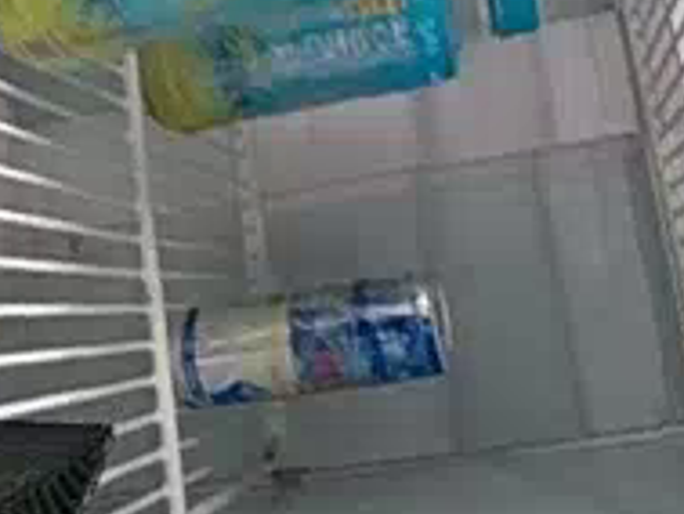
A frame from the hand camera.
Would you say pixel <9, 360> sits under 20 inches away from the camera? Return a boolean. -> True
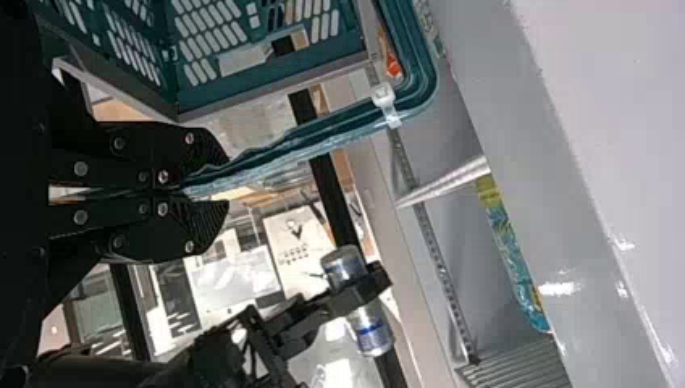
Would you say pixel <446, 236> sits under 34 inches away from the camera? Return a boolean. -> True
